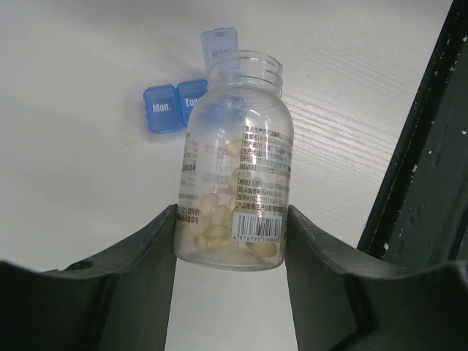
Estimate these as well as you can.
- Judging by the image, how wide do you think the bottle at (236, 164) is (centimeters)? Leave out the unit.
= 4.8
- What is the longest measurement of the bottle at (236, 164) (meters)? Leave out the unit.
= 0.094
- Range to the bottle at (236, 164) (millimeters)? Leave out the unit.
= 116
